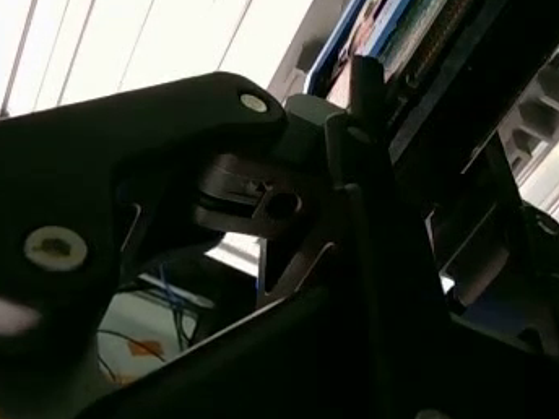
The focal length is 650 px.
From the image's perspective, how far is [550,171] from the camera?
0.503 metres

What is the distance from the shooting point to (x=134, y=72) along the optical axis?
51.7 cm

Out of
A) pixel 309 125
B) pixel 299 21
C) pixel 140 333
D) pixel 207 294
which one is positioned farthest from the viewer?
pixel 140 333

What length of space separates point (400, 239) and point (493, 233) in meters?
0.039

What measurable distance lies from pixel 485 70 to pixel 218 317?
1403mm

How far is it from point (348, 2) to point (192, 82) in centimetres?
35.9

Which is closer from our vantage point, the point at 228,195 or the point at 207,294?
the point at 228,195

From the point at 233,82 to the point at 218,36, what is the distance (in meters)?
0.391

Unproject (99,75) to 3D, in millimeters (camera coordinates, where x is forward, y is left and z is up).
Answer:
(524, 140, 106)

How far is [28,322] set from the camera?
0.070 meters

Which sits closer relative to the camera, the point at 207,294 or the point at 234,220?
the point at 234,220

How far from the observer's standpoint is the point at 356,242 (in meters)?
0.089

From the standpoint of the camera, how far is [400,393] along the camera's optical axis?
0.070 meters

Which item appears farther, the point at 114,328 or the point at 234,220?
the point at 114,328

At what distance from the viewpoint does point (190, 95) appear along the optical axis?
0.106 metres

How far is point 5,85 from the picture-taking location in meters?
0.544

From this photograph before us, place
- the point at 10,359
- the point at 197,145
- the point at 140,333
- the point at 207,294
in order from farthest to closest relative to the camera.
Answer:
the point at 140,333, the point at 207,294, the point at 197,145, the point at 10,359

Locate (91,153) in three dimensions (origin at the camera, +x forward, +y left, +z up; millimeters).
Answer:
(89, 25, 8)

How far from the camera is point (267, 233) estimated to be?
0.377ft

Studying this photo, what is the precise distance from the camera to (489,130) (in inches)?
5.11

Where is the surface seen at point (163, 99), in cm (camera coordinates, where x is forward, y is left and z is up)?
(10.3, 1.8, 1.7)

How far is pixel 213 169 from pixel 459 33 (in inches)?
2.28

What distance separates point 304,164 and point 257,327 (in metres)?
0.040
